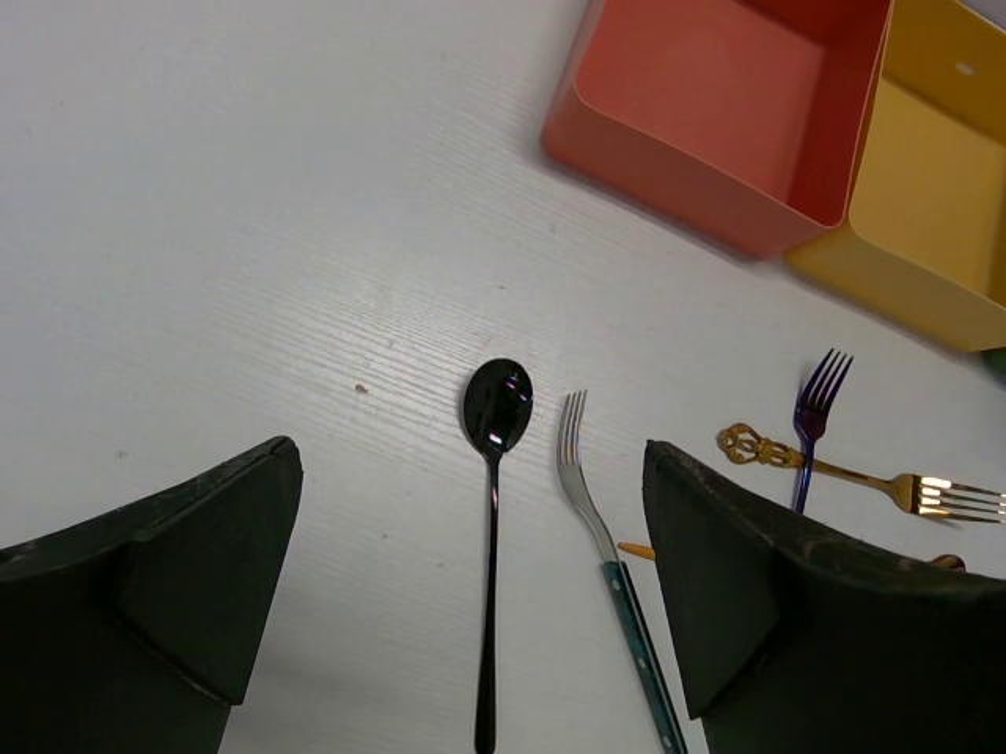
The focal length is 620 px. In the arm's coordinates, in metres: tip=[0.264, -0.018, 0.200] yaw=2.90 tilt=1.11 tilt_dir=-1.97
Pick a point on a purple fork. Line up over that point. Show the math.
Purple fork: at (819, 393)
Going straight down, the gripper lands at: (377, 483)
Offset right in the picture ~ 0.288 m
Offset up in the picture ~ 0.062 m
Picture right, in the arm's axes = (cos(yaw), sin(yaw)) = (cos(2.90), sin(2.90)) = (-0.971, 0.239)
Picture up, in the arm's axes = (-sin(yaw), cos(yaw)) = (-0.239, -0.971)
Move = offset right * picture right + offset up * picture up = 0.288 * (-0.971, 0.239) + 0.062 * (-0.239, -0.971) = (-0.294, 0.009) m
Goal = tip + move = (0.264, -0.018) + (-0.294, 0.009) = (-0.030, -0.009) m
Length of the move = sqrt((-0.294)**2 + 0.009**2) = 0.294 m
Lined up before moving (within 0.02 m)? 0.294 >= 0.02, so no
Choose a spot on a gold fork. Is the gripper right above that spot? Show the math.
Gold fork: at (923, 495)
Going straight down, the gripper lands at: (377, 483)
Offset right in the picture ~ 0.367 m
Offset up in the picture ~ -0.005 m
Picture right, in the arm's axes = (cos(yaw), sin(yaw)) = (cos(2.90), sin(2.90)) = (-0.971, 0.239)
Picture up, in the arm's axes = (-sin(yaw), cos(yaw)) = (-0.239, -0.971)
Move = offset right * picture right + offset up * picture up = 0.367 * (-0.971, 0.239) + (-0.005) * (-0.239, -0.971) = (-0.355, 0.093) m
Goal = tip + move = (0.264, -0.018) + (-0.355, 0.093) = (-0.091, 0.075) m
Length of the move = sqrt((-0.355)**2 + 0.093**2) = 0.367 m
Lined up (within 0.02 m)? 0.367 >= 0.02, so no
